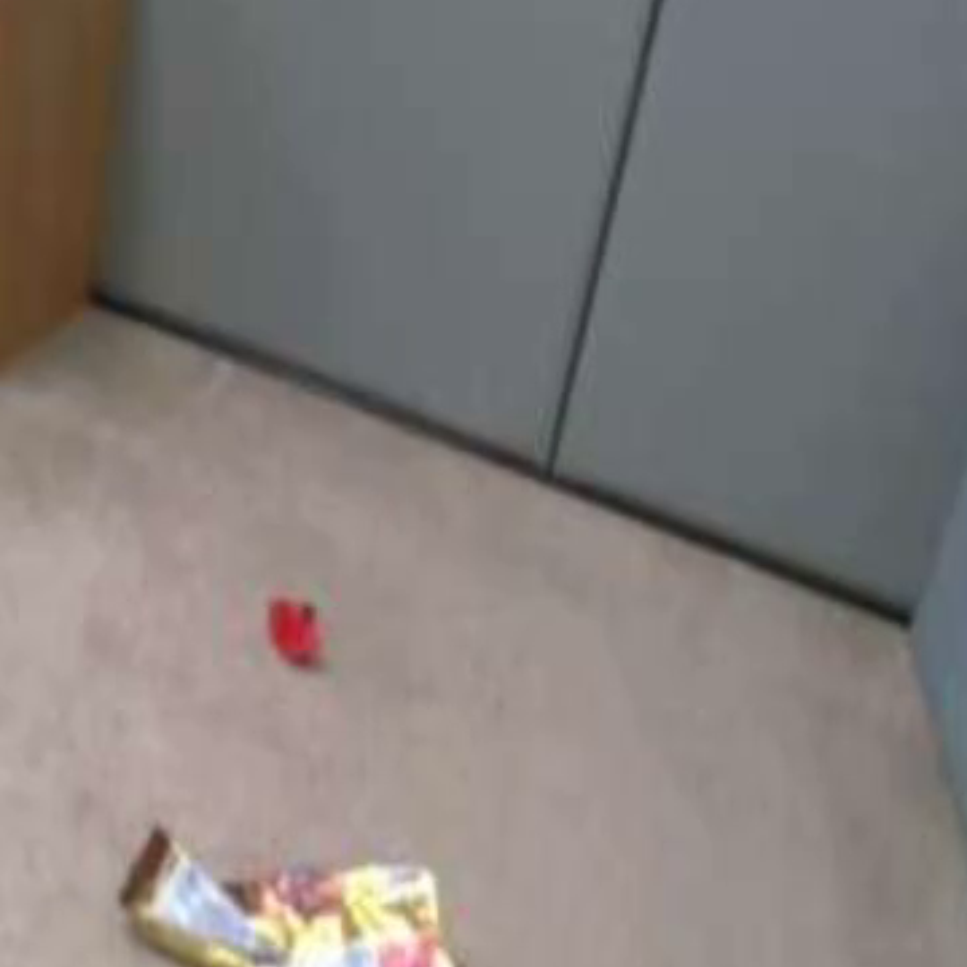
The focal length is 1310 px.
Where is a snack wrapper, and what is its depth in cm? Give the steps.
Position in the image: (329, 941)
Edges: (127, 910), (449, 955)
Size in the image = √((449 - 127)² + (955 - 910)²) = 325 px
Actual size ≈ 19.1 cm
Distance from the camera = focal length × actual size / size in the image = 1310 × 19.1 / 325 = 77.0 cm
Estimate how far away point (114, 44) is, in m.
1.50
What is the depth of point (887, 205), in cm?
138.2
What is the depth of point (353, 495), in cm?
136.9
